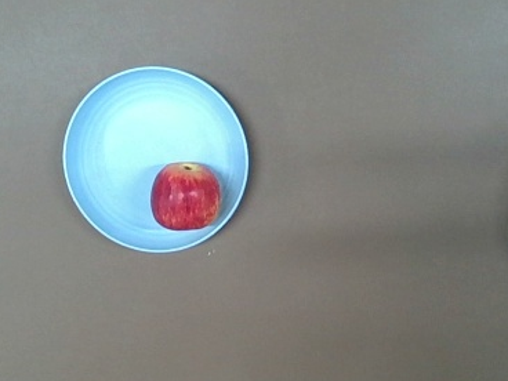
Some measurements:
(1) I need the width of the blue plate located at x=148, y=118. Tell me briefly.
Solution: Around 7.8 inches, I'd say.
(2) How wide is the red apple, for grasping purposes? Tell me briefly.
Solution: Looks like 2.8 inches.
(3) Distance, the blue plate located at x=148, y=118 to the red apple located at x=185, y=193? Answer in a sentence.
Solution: I'd say 4.1 inches.
